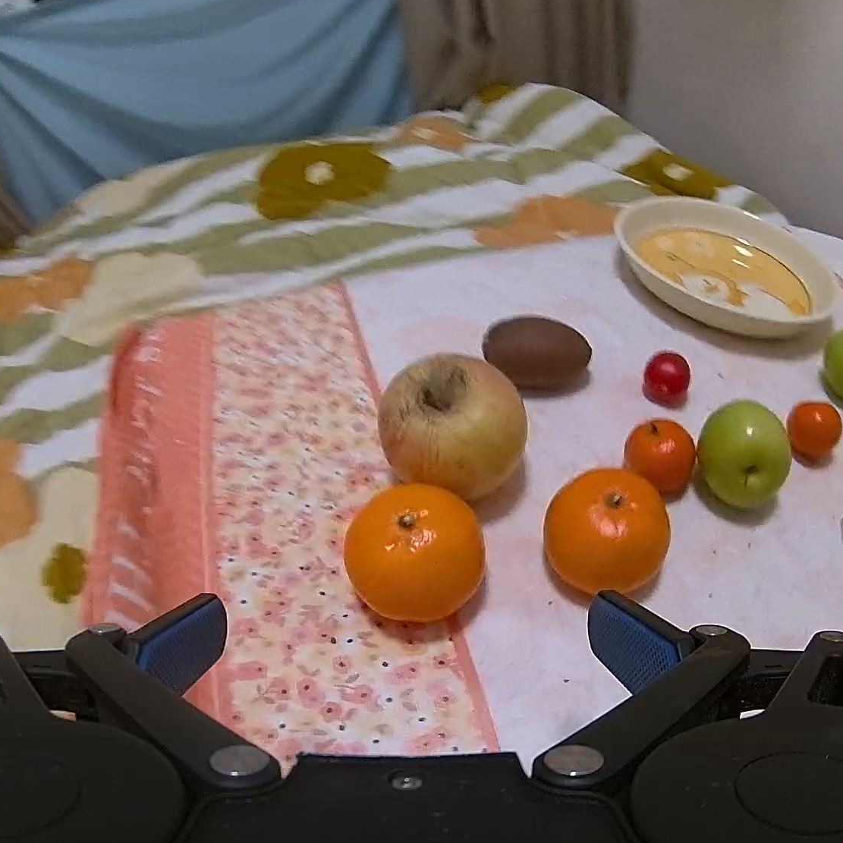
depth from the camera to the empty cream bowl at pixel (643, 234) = 17.2 in
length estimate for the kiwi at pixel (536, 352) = 2.6 in
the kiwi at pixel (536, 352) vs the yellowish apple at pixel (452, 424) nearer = The yellowish apple
